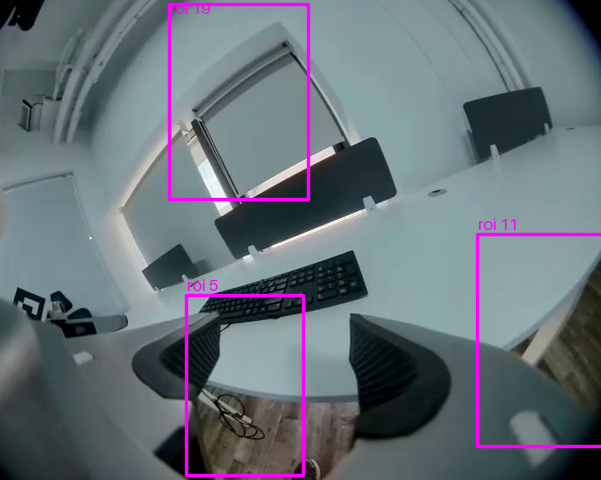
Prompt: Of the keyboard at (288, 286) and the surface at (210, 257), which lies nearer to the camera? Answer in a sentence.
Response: From the camera's viewpoint, the closer of the keyboard at (288, 286) and the surface at (210, 257) is the keyboard at (288, 286).

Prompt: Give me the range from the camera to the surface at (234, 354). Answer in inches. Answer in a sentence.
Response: The distance between the lens and the surface at (234, 354) is 8.5 in.

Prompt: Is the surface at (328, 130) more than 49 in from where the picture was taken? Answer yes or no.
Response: No

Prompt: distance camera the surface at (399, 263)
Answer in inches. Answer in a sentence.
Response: Relative to the camera, the surface at (399, 263) sits at a depth of 10.1 in.

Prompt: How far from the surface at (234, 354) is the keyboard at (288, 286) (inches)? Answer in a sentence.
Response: A straight line from the keyboard at (288, 286) to the surface at (234, 354) would be 6.4 in long.

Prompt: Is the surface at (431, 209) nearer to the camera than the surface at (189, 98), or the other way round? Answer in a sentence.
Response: In this photo, of the surface at (189, 98) and the surface at (431, 209), the one closer to the camera is the surface at (431, 209).

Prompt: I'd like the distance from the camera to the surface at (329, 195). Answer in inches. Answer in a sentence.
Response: The scene depth at the surface at (329, 195) is 23.2 in.

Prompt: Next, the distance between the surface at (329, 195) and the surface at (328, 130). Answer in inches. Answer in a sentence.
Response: The distance of the surface at (329, 195) from the surface at (328, 130) is about 16.3 in.

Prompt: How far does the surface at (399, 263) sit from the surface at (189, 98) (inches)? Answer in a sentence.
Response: Going straight from the surface at (189, 98) to the surface at (399, 263) covers 47.3 in.

